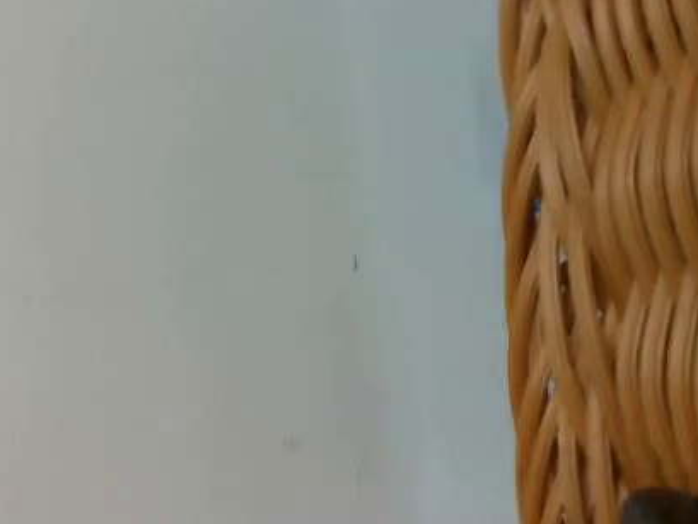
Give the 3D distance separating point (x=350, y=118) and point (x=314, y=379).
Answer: 109 millimeters.
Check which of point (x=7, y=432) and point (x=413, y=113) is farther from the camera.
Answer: Point (x=413, y=113).
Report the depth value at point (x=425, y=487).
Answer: 384 millimeters.
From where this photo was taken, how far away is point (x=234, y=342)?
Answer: 363 millimeters.
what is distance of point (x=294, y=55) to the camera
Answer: 413 millimeters.
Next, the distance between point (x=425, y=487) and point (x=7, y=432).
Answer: 150 millimeters.
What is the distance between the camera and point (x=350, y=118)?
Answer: 417 millimeters.
